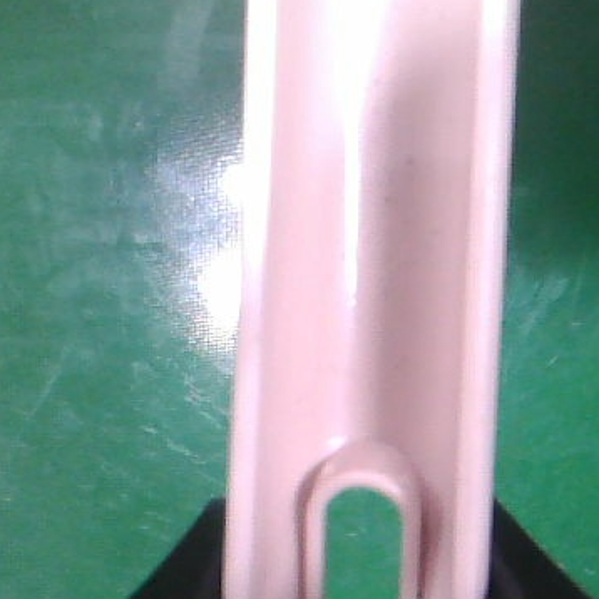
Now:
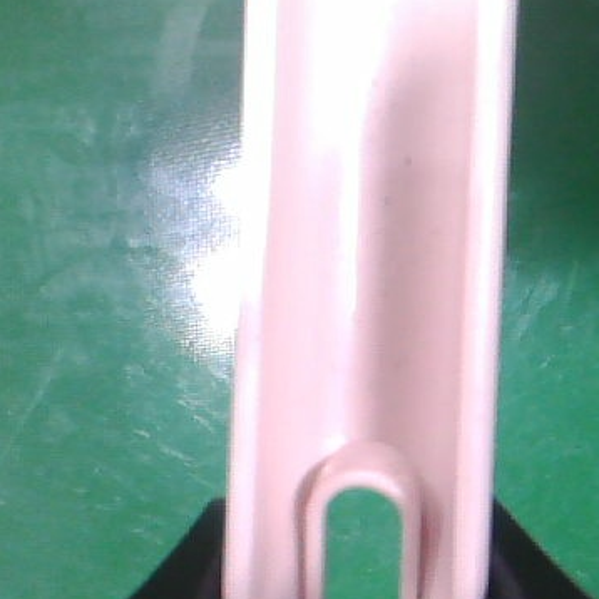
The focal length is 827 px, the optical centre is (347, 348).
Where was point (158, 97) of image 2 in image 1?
[164, 93]
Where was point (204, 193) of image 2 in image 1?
[211, 189]
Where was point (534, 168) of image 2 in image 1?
[543, 163]
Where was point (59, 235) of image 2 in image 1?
[65, 231]
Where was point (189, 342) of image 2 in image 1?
[196, 338]
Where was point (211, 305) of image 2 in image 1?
[218, 301]
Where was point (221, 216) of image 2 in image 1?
[228, 212]
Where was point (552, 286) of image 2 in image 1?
[561, 282]
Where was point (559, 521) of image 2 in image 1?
[567, 518]
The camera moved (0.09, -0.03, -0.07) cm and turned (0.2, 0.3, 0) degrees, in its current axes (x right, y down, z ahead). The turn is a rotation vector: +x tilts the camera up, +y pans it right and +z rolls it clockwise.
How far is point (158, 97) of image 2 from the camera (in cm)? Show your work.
Match in image 1: (164, 93)
Lens distortion: small
Corrected for the turn = (164, 93) rotated by (-0.2, -0.3, 0) degrees = (160, 96)
Disparity in x = 160 − 158 = 2 px, too small to triangulate
Estimated depth ≈ 19.2 cm
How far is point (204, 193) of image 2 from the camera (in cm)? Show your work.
Match in image 1: (211, 189)
Lens distortion: small
Corrected for the turn = (211, 189) rotated by (-0.2, -0.3, 0) degrees = (207, 192)
Disparity in x = 207 − 204 = 3 px, too small to triangulate
Estimated depth ≈ 20.0 cm
